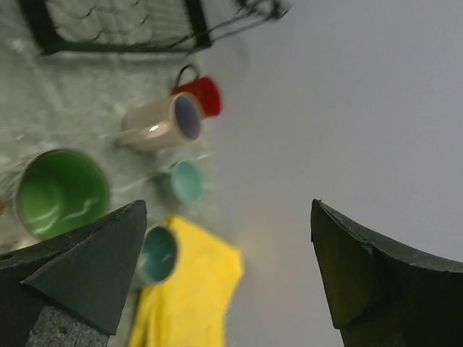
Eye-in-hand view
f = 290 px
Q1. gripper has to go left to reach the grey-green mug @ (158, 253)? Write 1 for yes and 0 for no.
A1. 1

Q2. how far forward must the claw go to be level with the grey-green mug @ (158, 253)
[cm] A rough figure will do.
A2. 12 cm

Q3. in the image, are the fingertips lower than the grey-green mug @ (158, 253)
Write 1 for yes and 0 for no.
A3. 0

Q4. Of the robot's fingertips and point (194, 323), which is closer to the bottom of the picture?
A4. point (194, 323)

